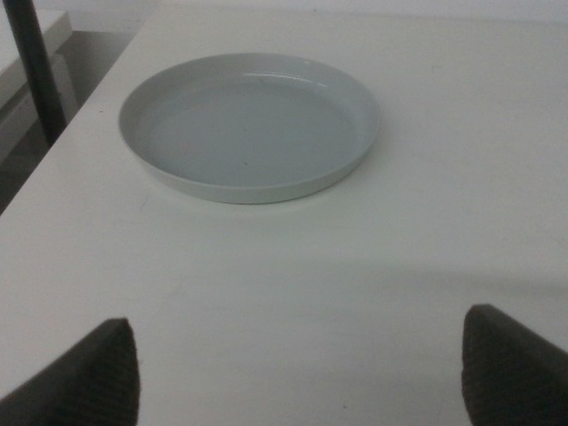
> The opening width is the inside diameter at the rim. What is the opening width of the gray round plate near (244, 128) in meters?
0.18 m
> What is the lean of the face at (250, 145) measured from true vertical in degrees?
89°
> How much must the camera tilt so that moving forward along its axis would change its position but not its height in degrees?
40°
